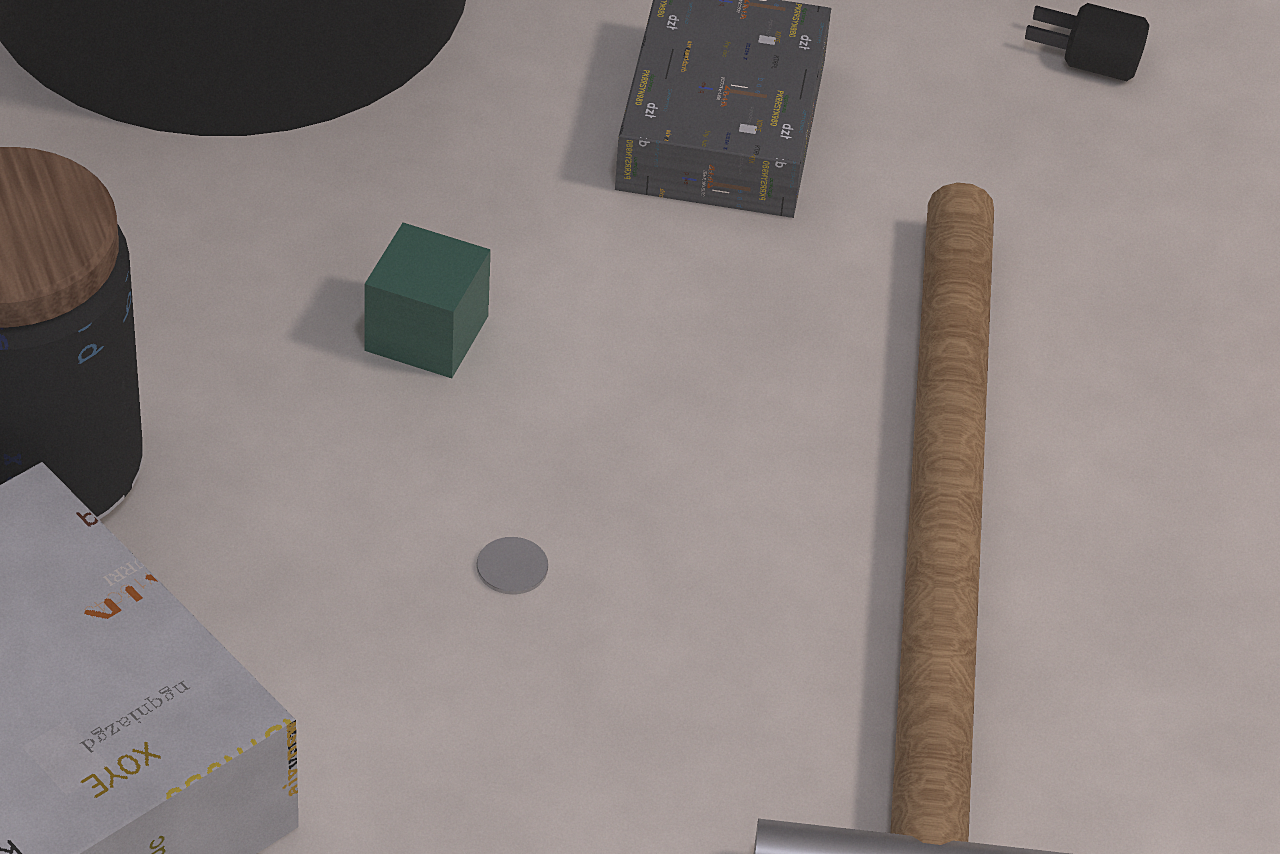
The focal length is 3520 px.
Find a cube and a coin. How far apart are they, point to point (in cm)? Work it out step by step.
Cube: at (426, 300), depth ≈ 124.0 cm
Coin: at (512, 565), depth ≈ 120.1 cm
Difference in the image plane ≈ 9.7 cm
Depth difference = 124.0 − 120.1 = 3.9 cm
Straight-line distance = √(difference in the image plane² + depth difference²) = √(9.7² + 3.9²) = 10.5 cm
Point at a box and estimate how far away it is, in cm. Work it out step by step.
Location: (724, 103)
Edge pixels: (632, 84), (813, 113)
Apparent size = √((813 − 632)² + (113 − 84)²) = 183 px
True size ≈ 6.9 cm
Depth = focal length × true size ÷ apparent size = 3520 × 6.9 ÷ 183 = 132.7 cm
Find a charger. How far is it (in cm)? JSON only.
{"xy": [1095, 39], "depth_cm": 138.0}
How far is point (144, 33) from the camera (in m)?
1.304
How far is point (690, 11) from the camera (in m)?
1.361
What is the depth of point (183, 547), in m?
1.201
